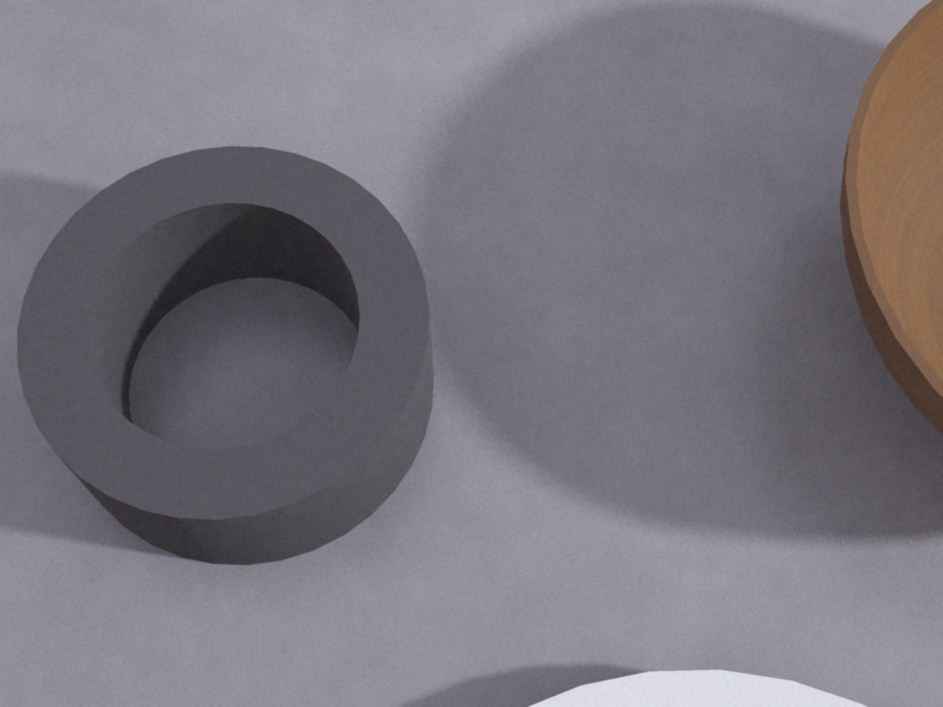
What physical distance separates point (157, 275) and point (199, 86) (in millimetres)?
89

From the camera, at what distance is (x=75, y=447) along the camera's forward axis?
13.66 inches

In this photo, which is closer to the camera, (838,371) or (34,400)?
(34,400)

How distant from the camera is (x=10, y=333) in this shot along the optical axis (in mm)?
413

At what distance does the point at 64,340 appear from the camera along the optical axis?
36.0 cm

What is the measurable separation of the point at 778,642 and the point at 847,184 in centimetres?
13.2

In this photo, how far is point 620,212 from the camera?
431mm

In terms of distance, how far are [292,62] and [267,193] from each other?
0.095 m

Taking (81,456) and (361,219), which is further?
(361,219)

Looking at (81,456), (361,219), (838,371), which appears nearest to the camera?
(81,456)

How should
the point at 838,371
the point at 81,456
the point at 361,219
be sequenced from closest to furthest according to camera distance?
the point at 81,456 → the point at 361,219 → the point at 838,371

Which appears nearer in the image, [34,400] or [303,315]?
[34,400]

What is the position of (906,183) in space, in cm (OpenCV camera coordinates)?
(13.8, -5.4, 41.0)

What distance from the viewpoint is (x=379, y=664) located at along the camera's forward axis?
372 mm

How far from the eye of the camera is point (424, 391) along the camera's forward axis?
37.5cm

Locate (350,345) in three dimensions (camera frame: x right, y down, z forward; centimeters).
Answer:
(-3.9, -0.3, 41.2)

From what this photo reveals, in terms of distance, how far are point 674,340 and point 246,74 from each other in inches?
6.94

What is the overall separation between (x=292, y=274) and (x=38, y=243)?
0.285 feet

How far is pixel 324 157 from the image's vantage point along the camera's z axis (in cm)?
44.0

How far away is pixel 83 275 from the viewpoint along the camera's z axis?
36.8 cm

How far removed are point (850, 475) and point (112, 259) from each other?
229mm

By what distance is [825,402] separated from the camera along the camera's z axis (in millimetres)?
404

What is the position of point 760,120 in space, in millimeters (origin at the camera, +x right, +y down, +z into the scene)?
(100, -80, 446)
